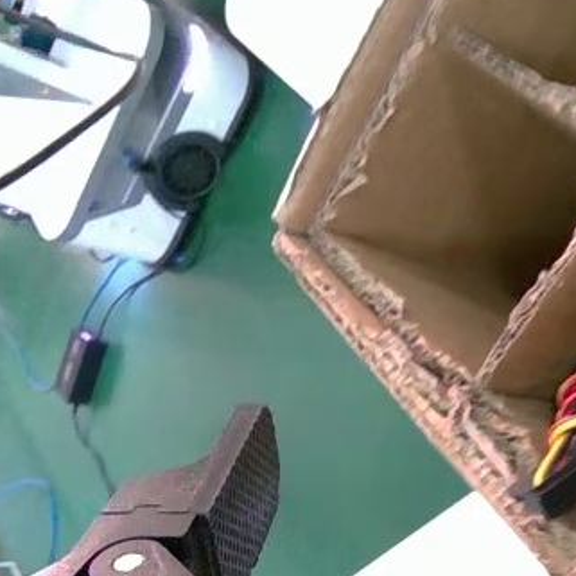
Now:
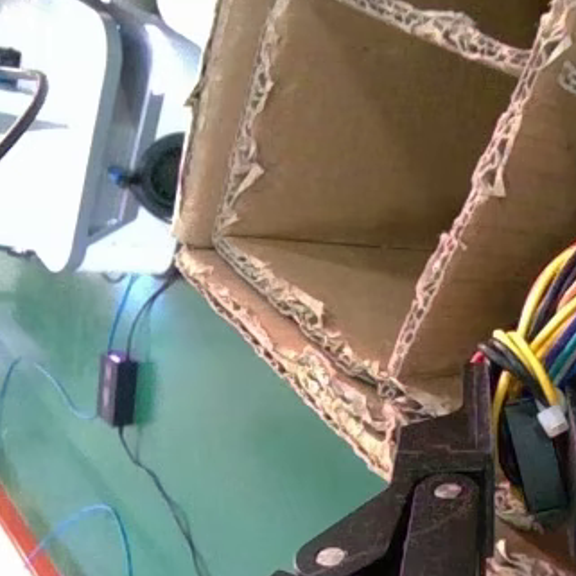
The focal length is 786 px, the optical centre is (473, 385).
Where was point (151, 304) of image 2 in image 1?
[134, 289]
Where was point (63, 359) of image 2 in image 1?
[29, 328]
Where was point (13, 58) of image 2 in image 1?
[46, 27]
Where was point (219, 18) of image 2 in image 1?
[363, 49]
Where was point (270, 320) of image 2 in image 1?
[354, 304]
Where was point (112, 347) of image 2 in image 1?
[84, 324]
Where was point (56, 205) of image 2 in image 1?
[67, 175]
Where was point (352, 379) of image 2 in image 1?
[423, 365]
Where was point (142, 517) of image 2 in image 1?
[78, 499]
